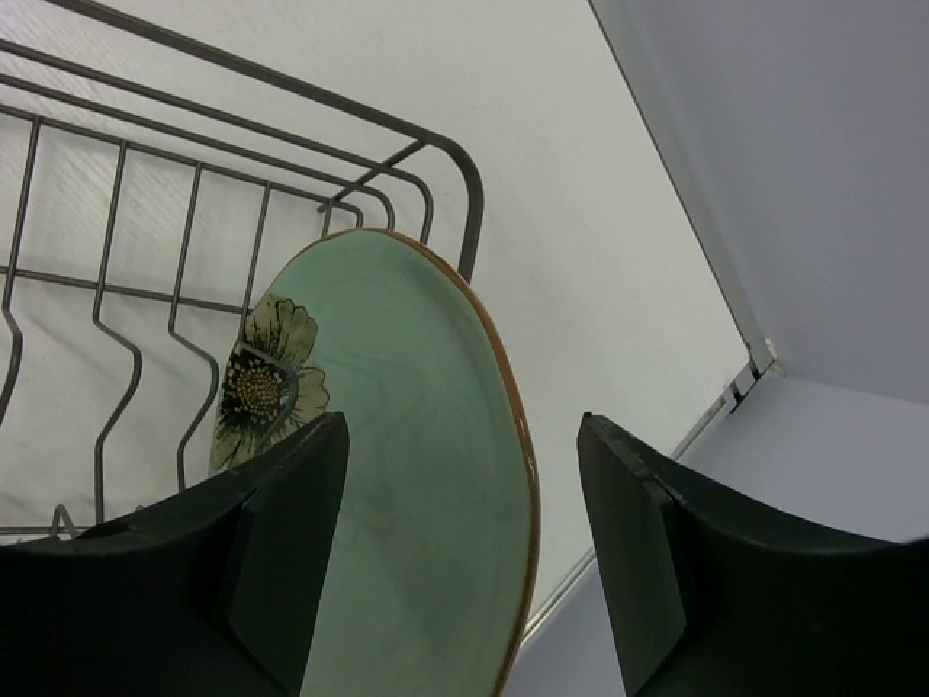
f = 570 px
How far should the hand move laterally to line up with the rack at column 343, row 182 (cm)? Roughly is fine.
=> 6 centimetres left.
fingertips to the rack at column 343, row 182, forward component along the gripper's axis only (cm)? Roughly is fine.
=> 18 centimetres.
